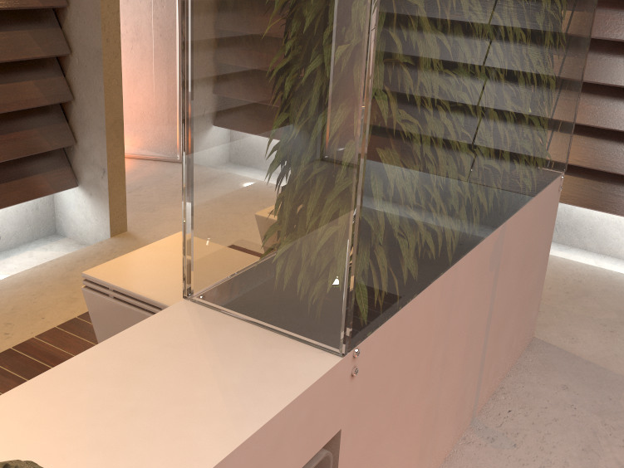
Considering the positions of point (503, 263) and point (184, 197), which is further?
point (503, 263)

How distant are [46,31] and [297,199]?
2.17 metres

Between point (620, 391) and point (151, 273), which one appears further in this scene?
point (620, 391)

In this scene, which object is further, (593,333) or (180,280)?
(593,333)

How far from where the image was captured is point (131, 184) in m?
3.90

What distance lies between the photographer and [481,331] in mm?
1961

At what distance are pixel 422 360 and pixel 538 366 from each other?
3.19 ft

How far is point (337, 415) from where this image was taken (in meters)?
1.27

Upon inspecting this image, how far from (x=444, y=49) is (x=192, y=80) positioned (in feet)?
1.44

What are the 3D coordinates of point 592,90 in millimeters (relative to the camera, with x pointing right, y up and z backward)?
(1254, 645, -3253)

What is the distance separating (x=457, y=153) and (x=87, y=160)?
211 cm

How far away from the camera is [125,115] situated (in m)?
4.26

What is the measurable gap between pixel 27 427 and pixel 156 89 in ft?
11.1

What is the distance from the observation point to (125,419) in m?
1.05

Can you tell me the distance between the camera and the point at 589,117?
323cm

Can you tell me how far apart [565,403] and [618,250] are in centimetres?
152

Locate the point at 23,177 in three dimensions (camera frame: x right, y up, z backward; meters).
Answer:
(-1.17, 0.23, -3.03)

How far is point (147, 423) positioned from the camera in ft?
3.44

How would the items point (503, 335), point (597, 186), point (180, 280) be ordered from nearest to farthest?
1. point (180, 280)
2. point (503, 335)
3. point (597, 186)

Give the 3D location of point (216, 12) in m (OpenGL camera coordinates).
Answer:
(-0.15, 0.35, -1.17)

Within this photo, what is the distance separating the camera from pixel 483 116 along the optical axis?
1.54 metres

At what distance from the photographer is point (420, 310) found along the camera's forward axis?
4.95ft

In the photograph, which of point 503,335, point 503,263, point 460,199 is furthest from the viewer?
point 503,335
